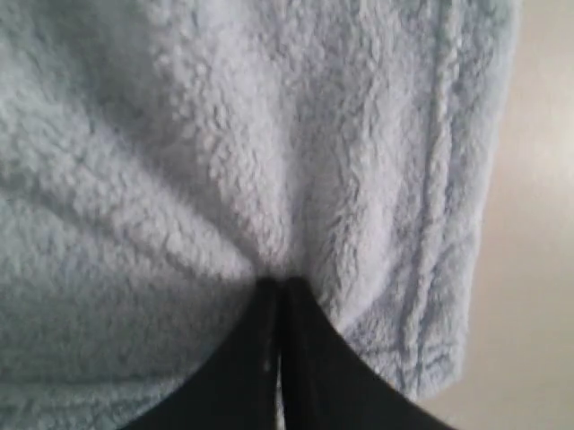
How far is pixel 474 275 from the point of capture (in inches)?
5.27

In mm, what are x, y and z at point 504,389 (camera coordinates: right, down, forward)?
(77, 68, 157)

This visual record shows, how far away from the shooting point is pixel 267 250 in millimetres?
109

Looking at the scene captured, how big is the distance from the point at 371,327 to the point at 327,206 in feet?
0.133

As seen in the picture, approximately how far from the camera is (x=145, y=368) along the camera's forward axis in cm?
10.9

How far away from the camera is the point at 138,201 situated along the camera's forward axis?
96mm

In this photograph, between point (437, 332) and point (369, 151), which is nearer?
point (369, 151)

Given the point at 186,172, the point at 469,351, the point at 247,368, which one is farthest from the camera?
the point at 469,351

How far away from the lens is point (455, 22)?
0.342ft

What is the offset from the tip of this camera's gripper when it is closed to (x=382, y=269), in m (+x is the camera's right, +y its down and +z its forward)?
(0.027, -0.012, 0.001)

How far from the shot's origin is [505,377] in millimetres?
155

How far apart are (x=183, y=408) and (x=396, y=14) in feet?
0.293

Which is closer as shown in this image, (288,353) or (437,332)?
(288,353)

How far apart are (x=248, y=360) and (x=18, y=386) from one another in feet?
0.199

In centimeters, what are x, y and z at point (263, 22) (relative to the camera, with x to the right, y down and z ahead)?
(-0.5, -3.6, 9.3)

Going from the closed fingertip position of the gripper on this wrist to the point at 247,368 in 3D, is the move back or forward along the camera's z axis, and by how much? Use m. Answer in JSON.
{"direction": "back", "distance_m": 0.045}

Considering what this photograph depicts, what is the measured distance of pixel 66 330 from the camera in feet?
0.331

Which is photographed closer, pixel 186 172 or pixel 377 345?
pixel 186 172

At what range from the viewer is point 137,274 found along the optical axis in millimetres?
101

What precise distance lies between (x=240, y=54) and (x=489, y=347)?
12.3 centimetres

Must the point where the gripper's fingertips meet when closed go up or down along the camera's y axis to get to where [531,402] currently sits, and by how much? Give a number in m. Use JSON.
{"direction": "down", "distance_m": 0.045}

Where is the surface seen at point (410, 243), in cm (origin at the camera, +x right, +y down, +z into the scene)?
(3.4, 1.3, 12.2)

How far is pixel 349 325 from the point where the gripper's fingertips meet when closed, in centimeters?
1.9

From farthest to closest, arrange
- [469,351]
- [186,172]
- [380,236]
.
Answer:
1. [469,351]
2. [380,236]
3. [186,172]

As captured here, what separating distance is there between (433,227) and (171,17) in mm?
83

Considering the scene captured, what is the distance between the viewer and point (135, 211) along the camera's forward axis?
9.6 cm

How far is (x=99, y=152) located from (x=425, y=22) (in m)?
0.078
